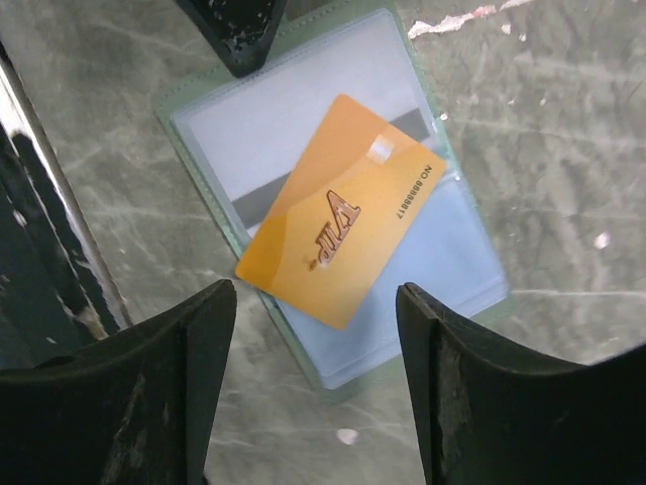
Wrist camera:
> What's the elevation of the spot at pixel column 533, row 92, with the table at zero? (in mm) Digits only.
0
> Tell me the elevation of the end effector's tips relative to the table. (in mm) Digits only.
31
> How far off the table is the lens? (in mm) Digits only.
173
